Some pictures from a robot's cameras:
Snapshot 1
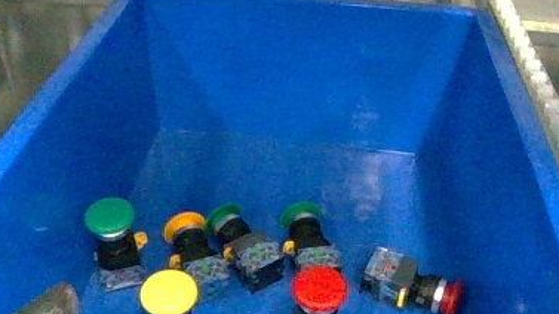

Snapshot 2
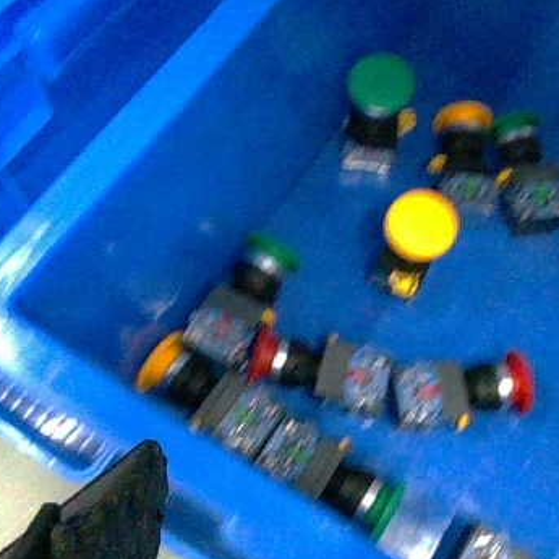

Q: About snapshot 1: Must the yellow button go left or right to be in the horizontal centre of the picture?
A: Right
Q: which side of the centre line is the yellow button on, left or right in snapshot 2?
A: Right
